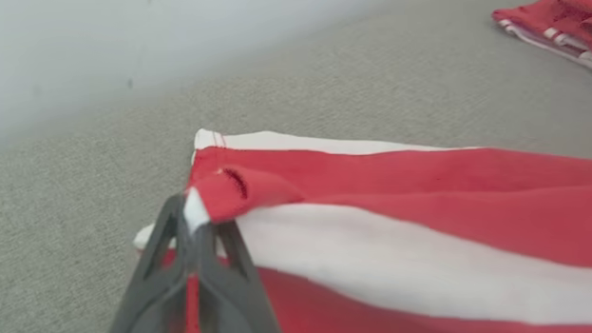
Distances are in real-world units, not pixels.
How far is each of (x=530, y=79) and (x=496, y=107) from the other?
2.59 inches

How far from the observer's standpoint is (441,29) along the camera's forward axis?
49.5 cm

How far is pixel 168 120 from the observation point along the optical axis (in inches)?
12.15

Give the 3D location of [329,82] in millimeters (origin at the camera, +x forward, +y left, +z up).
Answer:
(386, -24, 66)

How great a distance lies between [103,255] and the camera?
0.21 metres

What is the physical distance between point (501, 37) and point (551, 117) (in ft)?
0.44

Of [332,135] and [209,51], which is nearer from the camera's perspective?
[332,135]

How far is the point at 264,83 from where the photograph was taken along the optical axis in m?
0.37

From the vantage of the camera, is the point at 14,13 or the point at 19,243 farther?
the point at 14,13

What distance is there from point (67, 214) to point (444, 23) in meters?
0.42

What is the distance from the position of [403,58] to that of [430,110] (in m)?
0.08

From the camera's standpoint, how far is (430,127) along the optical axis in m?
0.36

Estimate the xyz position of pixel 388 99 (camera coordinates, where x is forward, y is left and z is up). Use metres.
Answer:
(0.379, -0.067, 0.050)

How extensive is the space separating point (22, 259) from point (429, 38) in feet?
1.35

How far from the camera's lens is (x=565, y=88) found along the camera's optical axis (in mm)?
439

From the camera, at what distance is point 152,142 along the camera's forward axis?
0.944 feet

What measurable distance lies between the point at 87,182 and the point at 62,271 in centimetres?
6.5

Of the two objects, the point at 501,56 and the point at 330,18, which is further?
the point at 330,18

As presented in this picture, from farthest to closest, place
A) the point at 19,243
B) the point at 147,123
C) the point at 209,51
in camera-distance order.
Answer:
the point at 209,51 → the point at 147,123 → the point at 19,243

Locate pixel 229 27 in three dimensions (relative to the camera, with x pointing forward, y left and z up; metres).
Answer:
(0.539, 0.077, 0.161)

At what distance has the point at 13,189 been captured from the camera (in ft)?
0.77

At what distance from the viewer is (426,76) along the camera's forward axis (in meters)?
0.42

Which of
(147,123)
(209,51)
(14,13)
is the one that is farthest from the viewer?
(209,51)
